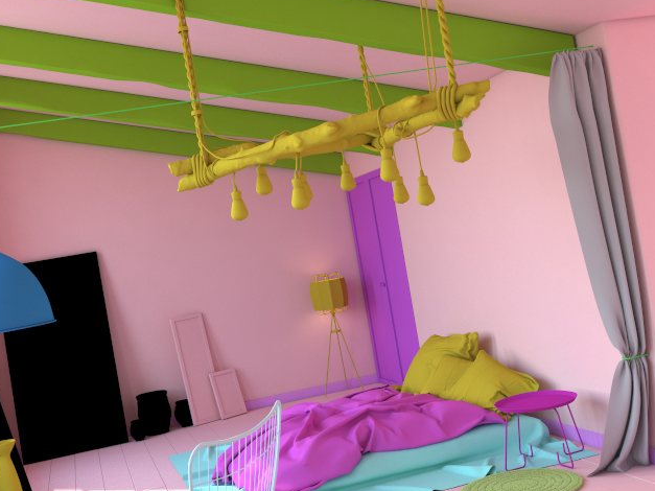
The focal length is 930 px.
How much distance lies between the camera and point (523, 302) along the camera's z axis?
7.63m

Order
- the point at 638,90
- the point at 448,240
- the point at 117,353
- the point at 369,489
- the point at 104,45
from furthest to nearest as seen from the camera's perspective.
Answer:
the point at 117,353
the point at 448,240
the point at 104,45
the point at 369,489
the point at 638,90

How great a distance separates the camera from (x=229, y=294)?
1129cm

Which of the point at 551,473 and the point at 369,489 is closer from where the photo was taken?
the point at 551,473

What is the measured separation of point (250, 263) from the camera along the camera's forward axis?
11.4m

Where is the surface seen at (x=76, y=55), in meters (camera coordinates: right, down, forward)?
(-1.99, -1.50, 7.33)

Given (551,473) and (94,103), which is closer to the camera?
(551,473)

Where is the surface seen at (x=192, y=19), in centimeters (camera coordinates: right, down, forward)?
(-97, -162, 663)

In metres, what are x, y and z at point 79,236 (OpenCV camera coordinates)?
(-2.90, -0.10, 10.85)

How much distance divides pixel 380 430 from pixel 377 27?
3025 mm

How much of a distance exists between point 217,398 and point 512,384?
14.9 feet

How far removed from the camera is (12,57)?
23.6 ft

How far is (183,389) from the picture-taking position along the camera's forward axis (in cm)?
1109

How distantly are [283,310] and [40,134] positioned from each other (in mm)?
3557

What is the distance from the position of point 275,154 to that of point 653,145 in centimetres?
257

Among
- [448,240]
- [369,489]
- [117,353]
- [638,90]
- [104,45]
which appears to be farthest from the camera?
[117,353]

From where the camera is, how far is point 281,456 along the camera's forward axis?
7028mm

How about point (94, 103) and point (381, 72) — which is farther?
point (94, 103)

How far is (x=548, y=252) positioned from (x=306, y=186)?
2311 millimetres

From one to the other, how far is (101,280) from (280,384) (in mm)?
2503

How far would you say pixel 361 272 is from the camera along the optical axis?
11.7m

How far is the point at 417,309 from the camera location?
32.9 ft

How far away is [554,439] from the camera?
285 inches
